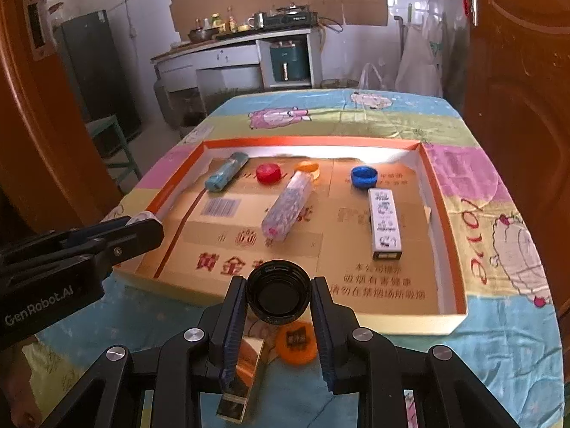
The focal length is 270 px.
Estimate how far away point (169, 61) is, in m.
1.601
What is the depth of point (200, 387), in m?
0.061
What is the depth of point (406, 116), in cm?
42.7
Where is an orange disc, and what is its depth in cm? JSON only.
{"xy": [296, 341], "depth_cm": 16.4}
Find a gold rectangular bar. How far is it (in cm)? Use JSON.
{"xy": [245, 378], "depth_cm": 14.5}
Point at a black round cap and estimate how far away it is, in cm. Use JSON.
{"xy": [278, 298], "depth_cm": 11.6}
